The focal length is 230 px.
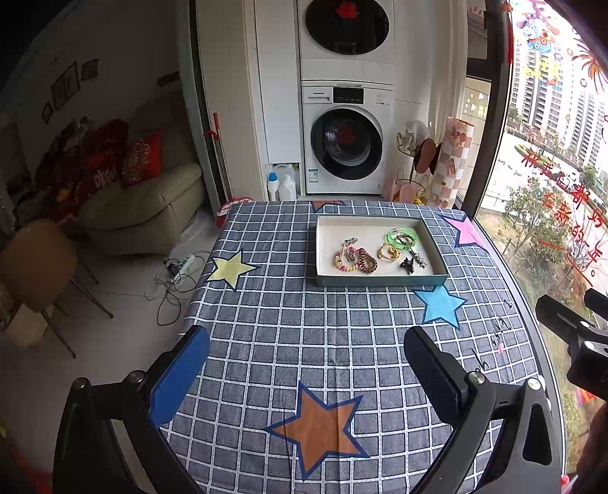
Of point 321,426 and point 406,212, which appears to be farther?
point 406,212

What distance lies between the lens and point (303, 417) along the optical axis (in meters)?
0.299

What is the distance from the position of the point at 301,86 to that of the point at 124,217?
1320mm

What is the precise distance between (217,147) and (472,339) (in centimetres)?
139.5

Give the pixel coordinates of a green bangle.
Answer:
[402, 236]

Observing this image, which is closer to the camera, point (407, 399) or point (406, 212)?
point (407, 399)

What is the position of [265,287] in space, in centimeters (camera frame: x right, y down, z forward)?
(-8.5, 5.7, 48.2)

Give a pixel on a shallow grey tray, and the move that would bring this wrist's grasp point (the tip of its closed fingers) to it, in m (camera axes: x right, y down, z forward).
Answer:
(380, 280), offset (0.148, 0.007, 0.323)

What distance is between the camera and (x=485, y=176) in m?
1.024

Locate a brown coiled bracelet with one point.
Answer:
[366,260]

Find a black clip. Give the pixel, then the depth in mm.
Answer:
(407, 263), 492 mm

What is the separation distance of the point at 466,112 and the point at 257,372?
71.08 inches

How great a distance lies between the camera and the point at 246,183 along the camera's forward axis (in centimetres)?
135.3

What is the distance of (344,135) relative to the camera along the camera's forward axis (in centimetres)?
132.7

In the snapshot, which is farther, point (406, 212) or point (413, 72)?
point (413, 72)

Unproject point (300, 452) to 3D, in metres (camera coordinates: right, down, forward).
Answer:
(-0.009, 0.281, 0.258)

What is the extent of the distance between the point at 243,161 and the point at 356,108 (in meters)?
0.794

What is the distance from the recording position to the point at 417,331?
93 millimetres

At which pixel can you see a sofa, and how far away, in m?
[144,205], 0.988 m

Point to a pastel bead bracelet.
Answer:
(344, 262)

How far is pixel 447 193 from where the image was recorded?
1138 millimetres

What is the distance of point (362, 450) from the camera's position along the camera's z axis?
0.833 ft

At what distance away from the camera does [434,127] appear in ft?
4.043
